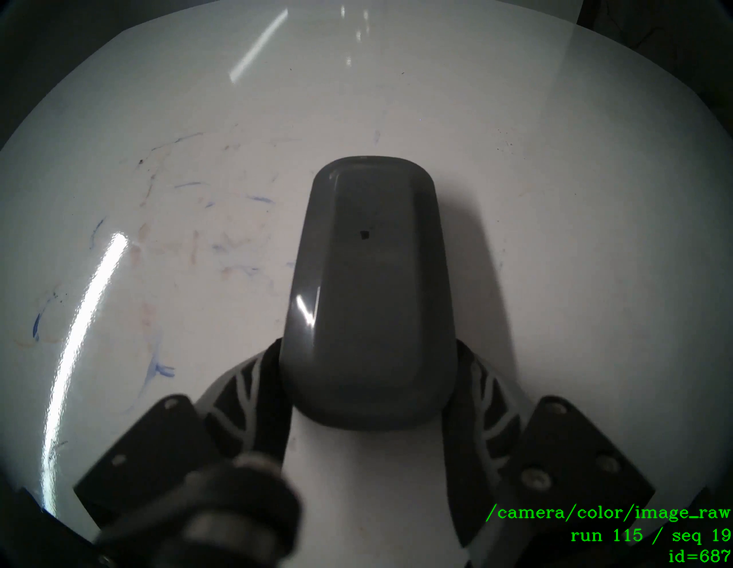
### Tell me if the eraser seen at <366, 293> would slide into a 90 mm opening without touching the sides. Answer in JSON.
{"estimate": true}

